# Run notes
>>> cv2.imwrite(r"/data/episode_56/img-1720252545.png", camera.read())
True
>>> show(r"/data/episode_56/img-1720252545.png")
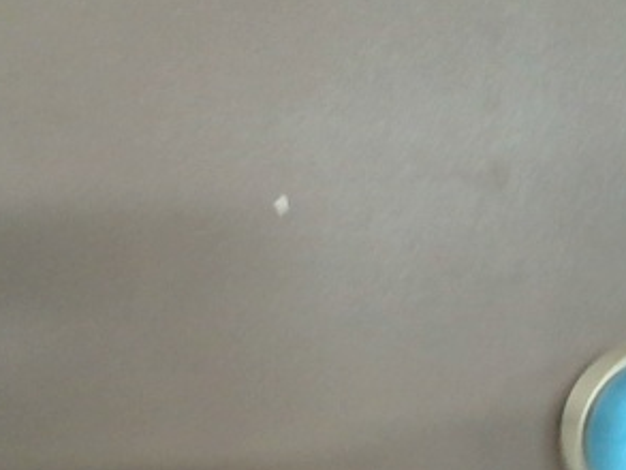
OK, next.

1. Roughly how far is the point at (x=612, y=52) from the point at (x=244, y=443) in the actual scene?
I get 17.6 cm.
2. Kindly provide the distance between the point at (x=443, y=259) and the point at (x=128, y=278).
Best guess: 10.2 cm.
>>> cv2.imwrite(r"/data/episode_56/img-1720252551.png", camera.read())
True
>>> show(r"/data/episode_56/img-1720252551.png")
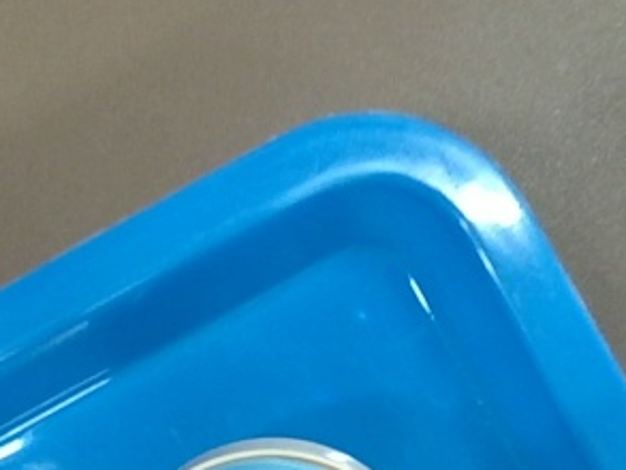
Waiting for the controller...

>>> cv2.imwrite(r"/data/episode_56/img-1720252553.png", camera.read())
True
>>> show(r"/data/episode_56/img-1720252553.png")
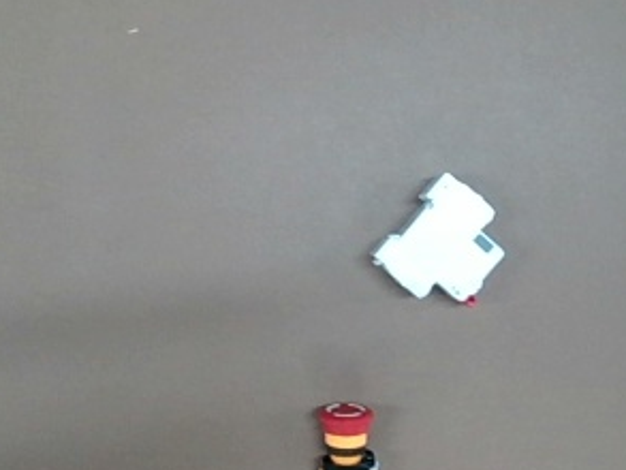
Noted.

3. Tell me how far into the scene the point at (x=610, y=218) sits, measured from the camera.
The depth is 59.1 cm.
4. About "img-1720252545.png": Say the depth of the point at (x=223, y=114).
Its depth is about 26.4 cm.
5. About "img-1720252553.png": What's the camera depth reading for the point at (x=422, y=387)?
Maybe 58.8 cm.
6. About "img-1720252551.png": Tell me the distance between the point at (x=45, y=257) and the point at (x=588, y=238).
Approximately 13.4 cm.
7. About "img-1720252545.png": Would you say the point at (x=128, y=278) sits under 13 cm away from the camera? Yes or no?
No.
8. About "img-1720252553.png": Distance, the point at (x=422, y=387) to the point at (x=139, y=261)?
Around 21.9 cm, point to point.
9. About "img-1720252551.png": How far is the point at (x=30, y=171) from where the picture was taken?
Roughly 21.1 cm.
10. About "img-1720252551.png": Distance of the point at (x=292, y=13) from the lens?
The depth is 21.4 cm.
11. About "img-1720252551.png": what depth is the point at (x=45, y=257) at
Close to 20.7 cm.
